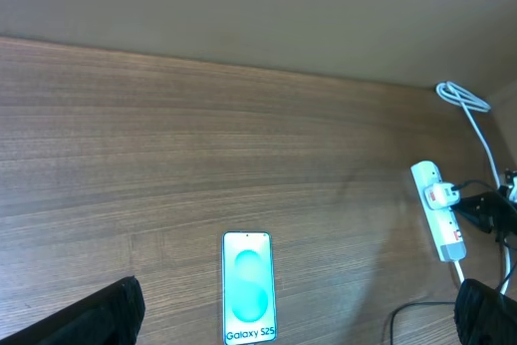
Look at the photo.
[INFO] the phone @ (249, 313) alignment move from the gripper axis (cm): 7.2 left, 27.1 down
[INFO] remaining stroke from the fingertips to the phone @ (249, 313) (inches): 9.1
